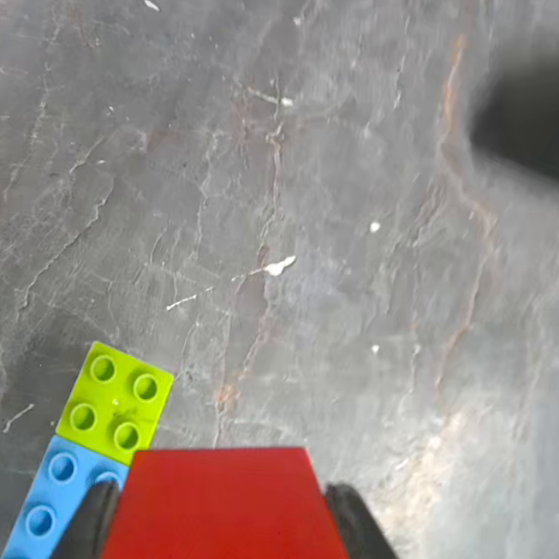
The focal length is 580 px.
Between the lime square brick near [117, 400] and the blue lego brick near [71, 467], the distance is 1 in.
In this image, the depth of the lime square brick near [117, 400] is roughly 8 in.
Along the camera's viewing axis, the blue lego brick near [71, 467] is 8 in out.
